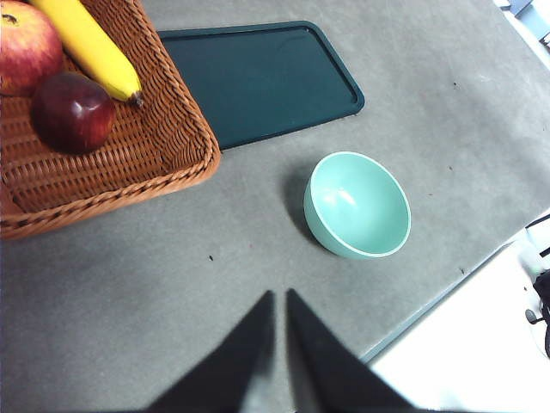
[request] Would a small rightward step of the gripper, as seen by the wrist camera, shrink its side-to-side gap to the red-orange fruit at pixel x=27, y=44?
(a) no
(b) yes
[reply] a
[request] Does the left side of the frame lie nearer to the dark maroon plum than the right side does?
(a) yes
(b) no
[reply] a
